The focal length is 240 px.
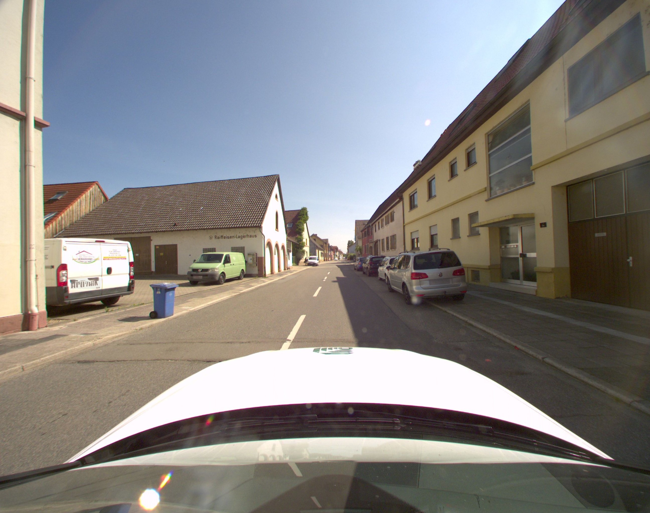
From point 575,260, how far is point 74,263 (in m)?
14.1

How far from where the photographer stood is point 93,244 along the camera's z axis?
7392 millimetres

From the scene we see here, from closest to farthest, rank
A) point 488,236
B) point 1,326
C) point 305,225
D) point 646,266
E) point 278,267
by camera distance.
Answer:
1. point 1,326
2. point 646,266
3. point 488,236
4. point 278,267
5. point 305,225

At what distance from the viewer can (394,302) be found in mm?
7876

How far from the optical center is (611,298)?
5930 mm

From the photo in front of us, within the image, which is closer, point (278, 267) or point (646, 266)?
point (646, 266)

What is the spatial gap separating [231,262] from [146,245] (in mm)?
10966

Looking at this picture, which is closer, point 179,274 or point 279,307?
point 279,307

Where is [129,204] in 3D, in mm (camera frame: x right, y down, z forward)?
(-20473, -5154, 24900)

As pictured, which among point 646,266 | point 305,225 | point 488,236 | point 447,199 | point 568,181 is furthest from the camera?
point 305,225

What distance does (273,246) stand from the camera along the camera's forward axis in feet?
75.3

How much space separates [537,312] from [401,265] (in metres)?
3.66

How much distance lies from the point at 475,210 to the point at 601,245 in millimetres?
4770

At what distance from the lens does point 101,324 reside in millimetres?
5958

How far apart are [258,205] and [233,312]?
50.9ft

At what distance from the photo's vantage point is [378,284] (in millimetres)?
13036

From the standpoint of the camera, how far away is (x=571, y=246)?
6853 millimetres

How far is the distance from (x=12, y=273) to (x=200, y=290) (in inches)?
273

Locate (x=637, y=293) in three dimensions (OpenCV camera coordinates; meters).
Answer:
(6.83, 0.84, 5.40)

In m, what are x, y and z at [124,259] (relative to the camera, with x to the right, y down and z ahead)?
(-6.98, 0.14, 8.30)

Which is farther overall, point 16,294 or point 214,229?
point 214,229

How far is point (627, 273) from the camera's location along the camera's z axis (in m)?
5.57

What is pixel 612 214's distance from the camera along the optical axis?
19.4 feet
